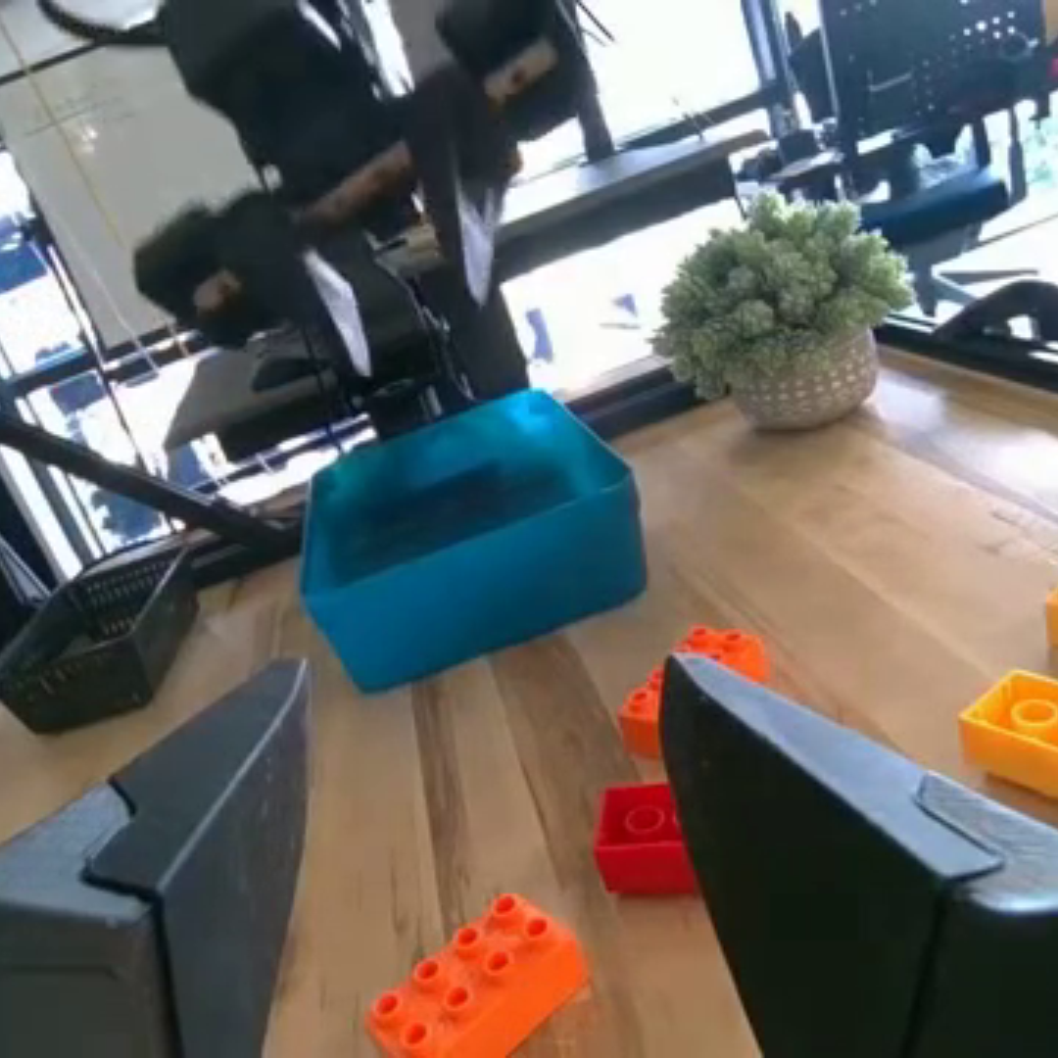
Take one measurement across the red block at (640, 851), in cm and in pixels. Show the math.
True span ≈ 3.5 cm
Edge pixels: (623, 788), (653, 895)
Span in the image = √((653 − 623)² + (895 − 788)²) = 111 px
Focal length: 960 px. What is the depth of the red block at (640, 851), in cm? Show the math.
Distance = focal length × true span / span in the image = 960 × 3.5 / 111 = 30.3 cm
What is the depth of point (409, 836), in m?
0.396
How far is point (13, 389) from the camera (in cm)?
357.7
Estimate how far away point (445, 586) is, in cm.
49.0
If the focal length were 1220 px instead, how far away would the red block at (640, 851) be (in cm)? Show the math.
Distance = focal length × true span / span in the image = 1220 × 3.5 / 111 = 38.5 cm
